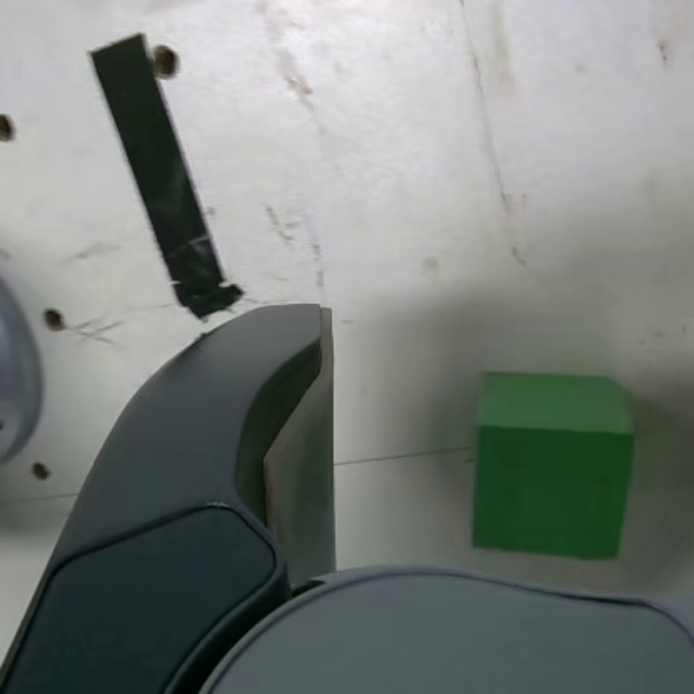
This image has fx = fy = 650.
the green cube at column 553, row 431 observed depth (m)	0.170
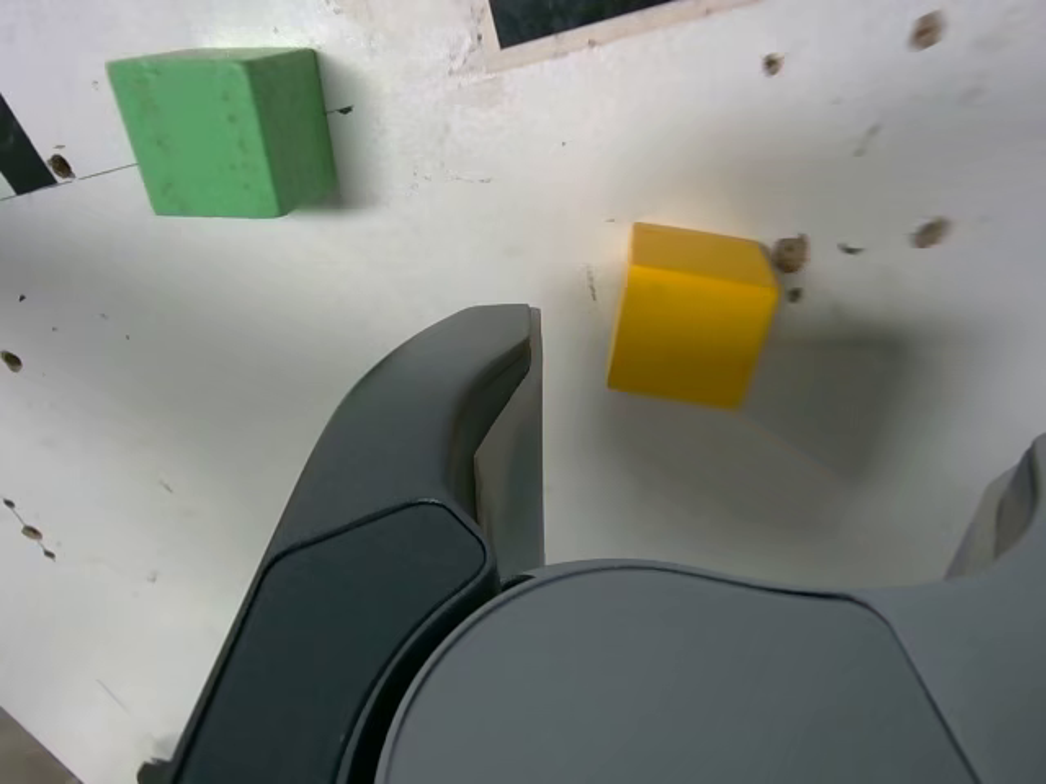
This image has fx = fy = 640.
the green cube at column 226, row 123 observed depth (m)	0.167
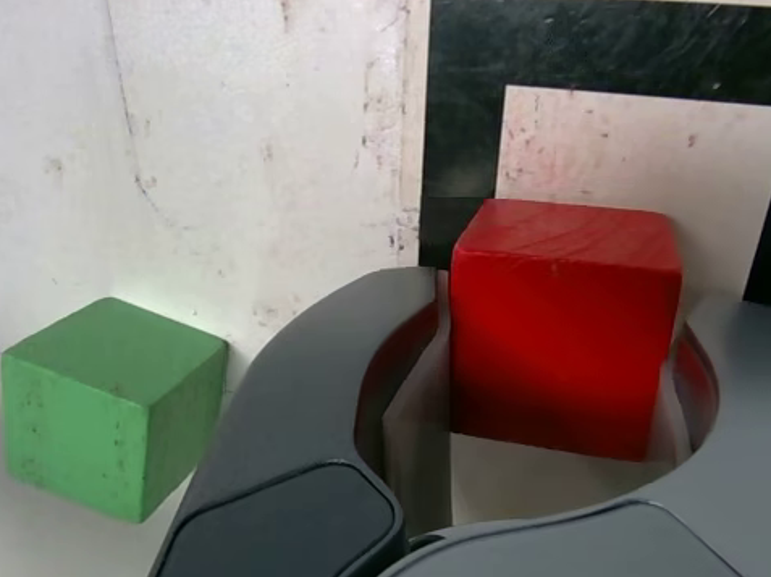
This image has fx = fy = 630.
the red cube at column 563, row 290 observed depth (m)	0.106
